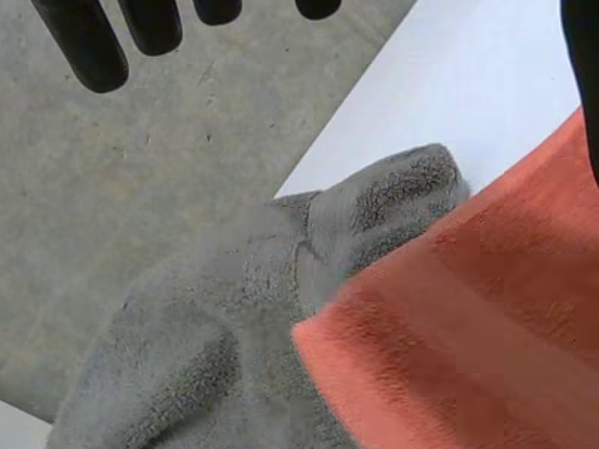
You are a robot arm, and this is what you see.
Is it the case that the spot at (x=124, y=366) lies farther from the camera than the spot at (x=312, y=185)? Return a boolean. False
